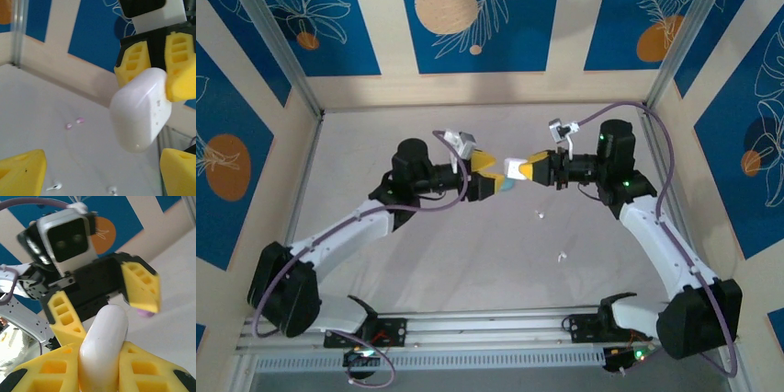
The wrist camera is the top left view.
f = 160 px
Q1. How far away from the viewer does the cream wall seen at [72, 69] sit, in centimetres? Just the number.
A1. 73.1

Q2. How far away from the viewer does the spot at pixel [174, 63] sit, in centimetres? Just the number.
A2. 11.4

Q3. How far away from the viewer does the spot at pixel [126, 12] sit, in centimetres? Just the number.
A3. 15.8

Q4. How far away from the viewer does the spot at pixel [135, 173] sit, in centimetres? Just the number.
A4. 45.3

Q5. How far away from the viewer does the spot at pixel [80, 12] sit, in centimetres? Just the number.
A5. 61.4

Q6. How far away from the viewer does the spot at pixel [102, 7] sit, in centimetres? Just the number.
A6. 58.8

